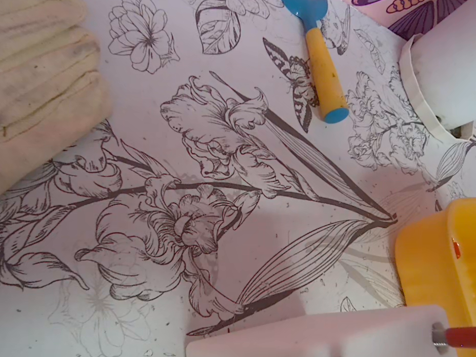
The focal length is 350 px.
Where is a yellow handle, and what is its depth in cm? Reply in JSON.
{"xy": [335, 110], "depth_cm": 34.0}
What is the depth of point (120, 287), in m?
0.205
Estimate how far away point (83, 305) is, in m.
0.192
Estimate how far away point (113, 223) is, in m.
0.213
